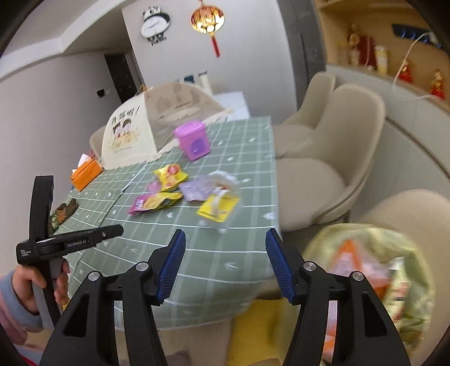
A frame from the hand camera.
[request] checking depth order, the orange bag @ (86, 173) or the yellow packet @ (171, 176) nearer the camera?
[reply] The yellow packet
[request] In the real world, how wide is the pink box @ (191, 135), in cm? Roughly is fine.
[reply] 8 cm
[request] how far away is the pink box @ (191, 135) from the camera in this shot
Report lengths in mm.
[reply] 434 mm
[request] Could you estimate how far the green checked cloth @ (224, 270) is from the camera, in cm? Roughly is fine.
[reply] 23 cm
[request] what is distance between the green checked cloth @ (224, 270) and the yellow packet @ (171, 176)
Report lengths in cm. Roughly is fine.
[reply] 27 cm
